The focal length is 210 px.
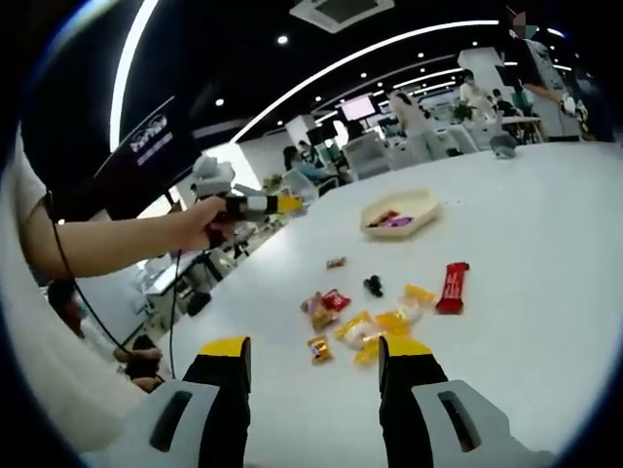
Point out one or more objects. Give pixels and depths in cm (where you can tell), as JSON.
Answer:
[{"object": "red bar", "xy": [451, 287], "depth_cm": 21.4}, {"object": "container", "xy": [400, 213]}, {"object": "small gold-wrapped candy", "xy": [318, 348], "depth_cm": 23.6}, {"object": "white bench", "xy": [545, 244]}]

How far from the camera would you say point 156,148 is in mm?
584

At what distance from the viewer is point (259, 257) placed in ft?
2.312

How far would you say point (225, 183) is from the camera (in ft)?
0.991

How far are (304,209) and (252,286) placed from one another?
27.6cm

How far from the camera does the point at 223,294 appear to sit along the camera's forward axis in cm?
54.9

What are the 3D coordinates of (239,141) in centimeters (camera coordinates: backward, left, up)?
(-480.9, 201.3, 268.2)

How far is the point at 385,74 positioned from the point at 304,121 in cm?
270.5

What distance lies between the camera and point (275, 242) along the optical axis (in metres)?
0.774

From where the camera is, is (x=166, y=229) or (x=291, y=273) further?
(x=291, y=273)

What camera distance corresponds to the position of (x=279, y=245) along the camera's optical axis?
0.726m

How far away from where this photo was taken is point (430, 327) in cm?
19.6

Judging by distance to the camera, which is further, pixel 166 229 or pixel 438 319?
pixel 166 229

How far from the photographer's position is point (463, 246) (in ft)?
0.907

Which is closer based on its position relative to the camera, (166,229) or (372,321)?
(372,321)

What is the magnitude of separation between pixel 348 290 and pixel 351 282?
0.062 feet

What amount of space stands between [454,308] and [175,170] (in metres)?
0.916

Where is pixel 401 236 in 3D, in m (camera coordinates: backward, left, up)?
(-0.401, -0.179, 0.011)
